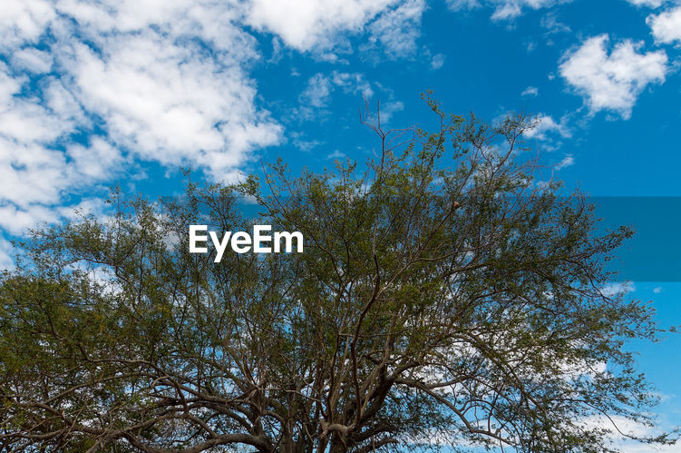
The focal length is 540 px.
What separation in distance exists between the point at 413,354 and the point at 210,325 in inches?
215

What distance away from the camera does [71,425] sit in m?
10.0

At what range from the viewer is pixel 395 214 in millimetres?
13642

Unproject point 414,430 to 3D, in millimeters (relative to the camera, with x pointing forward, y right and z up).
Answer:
(15119, 2082, -5776)

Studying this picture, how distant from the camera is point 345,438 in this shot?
12.7 m

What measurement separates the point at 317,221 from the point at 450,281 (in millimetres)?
3670

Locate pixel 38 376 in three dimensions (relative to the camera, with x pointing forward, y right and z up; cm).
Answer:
(1300, -732, -367)

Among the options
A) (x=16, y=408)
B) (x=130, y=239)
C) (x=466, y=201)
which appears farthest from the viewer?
(x=130, y=239)

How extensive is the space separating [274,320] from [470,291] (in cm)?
529

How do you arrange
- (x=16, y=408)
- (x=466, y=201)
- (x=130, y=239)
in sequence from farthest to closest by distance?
(x=130, y=239)
(x=466, y=201)
(x=16, y=408)

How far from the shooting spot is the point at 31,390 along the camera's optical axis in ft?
43.8

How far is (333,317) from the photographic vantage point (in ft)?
43.5

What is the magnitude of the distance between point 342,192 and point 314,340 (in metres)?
3.97

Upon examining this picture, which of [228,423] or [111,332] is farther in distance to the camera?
[228,423]

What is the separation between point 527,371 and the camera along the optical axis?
12.6 meters

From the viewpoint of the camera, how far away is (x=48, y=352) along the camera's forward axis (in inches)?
503

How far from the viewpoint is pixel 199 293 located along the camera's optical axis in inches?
583

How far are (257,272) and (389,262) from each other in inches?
180

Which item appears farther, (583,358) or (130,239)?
(130,239)

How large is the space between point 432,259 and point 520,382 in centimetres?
388

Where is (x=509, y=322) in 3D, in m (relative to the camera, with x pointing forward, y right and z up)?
(12.66, 3.93, -2.28)

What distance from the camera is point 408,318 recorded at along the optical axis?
42.3ft
